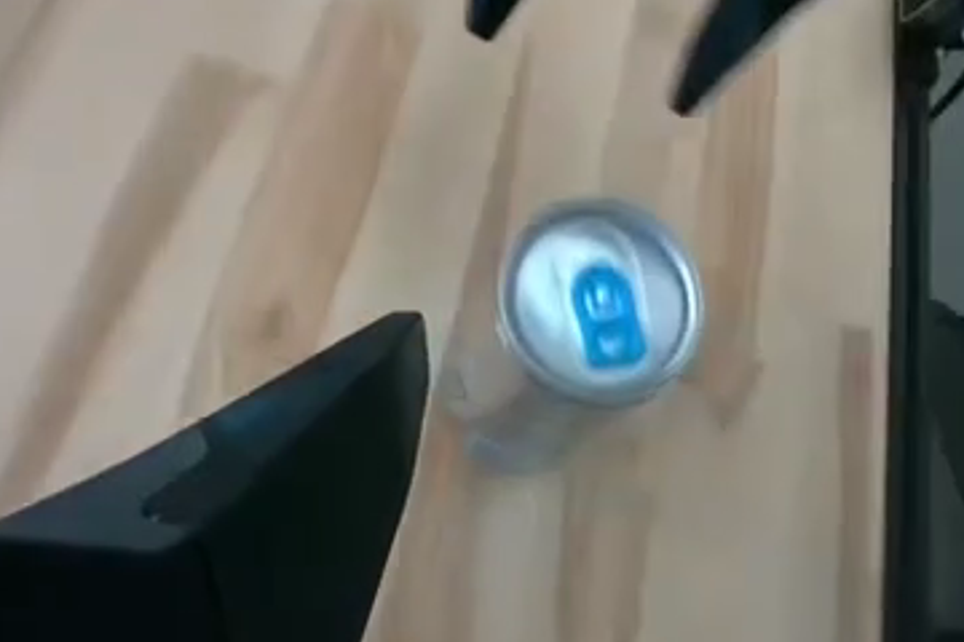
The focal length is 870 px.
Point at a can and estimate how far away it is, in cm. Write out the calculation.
Location: (601, 295)
Endpoints: (499, 322), (690, 363)
Span in the image = sqrt((690 - 499)^2 + (363 - 322)^2) = 195 px
Physical span: about 4.7 cm
Depth = focal length * physical span / span in the image = 870 * 4.7 / 195 = 21.0 cm
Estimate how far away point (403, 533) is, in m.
0.305
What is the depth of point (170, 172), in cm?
32.9
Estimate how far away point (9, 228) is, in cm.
30.6
